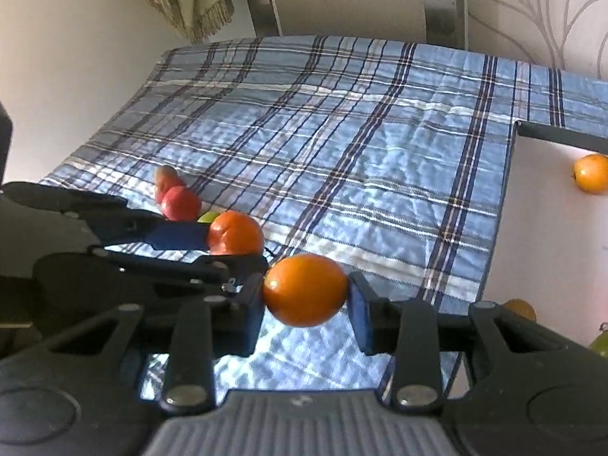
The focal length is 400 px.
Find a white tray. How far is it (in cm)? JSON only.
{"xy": [565, 244], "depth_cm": 22.8}
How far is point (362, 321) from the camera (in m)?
0.102
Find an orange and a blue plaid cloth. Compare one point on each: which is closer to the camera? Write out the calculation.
Orange: at (306, 285), depth: about 12.6 cm
Blue plaid cloth: at (365, 153), depth: about 35.9 cm
Depths: 12.6 < 35.9
Closer to the camera: orange
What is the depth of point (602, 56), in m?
0.452
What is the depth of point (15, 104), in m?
0.514
